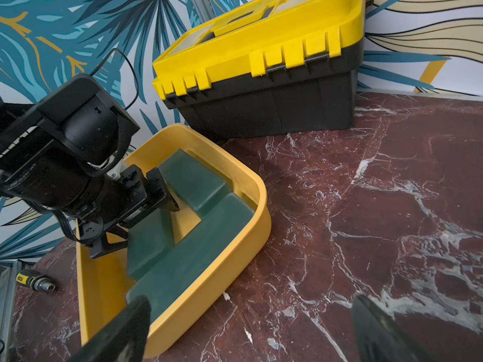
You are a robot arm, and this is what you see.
Operator: how much do we shift the wrist sideways to center the fingers on the yellow bin at pixel 103,282
Robot: 0.203 metres left
Operator: How far forward, along the gripper's axis, is the yellow bin at pixel 103,282 from the tips of the jaws?
Robot: around 0.147 metres
